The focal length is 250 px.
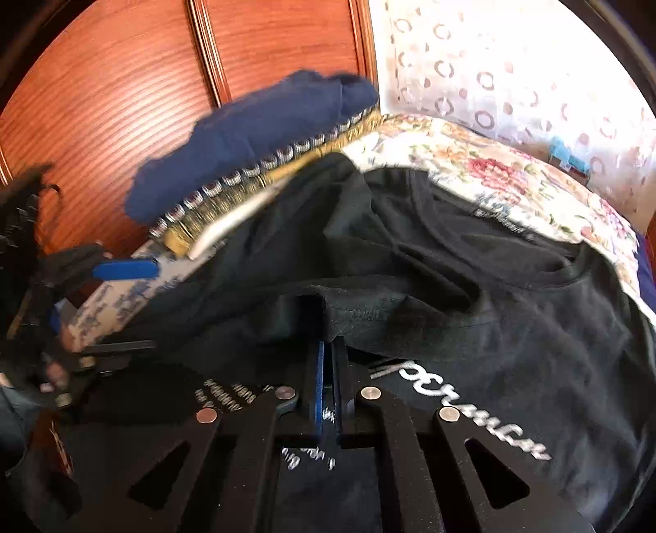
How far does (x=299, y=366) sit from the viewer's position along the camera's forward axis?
9.1 cm

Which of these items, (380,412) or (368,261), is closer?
(380,412)

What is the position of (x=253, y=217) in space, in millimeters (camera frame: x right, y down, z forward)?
(-63, -54, 213)

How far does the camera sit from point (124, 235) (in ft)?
1.791

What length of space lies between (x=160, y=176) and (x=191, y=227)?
55 millimetres

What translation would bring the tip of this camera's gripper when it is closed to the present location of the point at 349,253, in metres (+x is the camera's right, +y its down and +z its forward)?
(0.013, -0.052, 0.025)

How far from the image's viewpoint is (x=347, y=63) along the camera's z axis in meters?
0.775

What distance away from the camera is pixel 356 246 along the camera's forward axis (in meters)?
0.155

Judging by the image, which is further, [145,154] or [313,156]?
[145,154]

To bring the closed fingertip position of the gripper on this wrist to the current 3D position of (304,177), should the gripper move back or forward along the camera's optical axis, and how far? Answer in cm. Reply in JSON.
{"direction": "forward", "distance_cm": 9.7}

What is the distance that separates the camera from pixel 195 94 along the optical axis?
0.497 meters

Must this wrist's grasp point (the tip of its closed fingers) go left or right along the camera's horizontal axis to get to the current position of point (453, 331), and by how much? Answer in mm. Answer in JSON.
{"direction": "right", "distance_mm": 57}

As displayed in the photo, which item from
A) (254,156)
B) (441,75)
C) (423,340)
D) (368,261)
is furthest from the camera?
(441,75)

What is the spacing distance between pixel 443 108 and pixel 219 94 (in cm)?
147.2

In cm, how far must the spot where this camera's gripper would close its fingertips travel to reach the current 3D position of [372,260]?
5.7

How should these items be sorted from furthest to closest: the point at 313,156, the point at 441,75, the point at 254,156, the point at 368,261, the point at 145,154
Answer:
the point at 441,75 > the point at 145,154 > the point at 313,156 > the point at 254,156 > the point at 368,261

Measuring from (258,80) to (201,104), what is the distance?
195mm

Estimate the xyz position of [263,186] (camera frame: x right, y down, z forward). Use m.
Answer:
(-0.059, -0.089, 0.228)

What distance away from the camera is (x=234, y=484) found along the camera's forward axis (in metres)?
0.040

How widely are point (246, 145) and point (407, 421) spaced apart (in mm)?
216

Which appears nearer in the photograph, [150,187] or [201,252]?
[150,187]

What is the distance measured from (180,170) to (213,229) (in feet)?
0.203

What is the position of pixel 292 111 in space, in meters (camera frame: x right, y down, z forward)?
(-0.030, -0.149, 0.192)

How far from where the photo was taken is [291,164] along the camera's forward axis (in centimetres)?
23.6

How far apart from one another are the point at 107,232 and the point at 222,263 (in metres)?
0.613

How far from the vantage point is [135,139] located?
0.449m

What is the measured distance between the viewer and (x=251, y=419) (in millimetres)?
64
